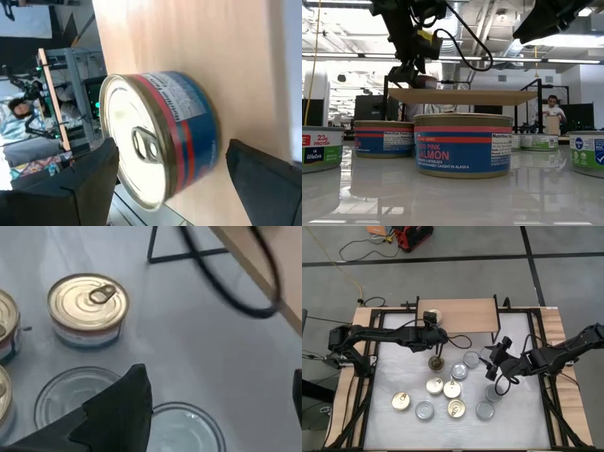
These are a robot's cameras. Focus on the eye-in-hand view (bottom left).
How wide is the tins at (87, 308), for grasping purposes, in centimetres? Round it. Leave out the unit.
8
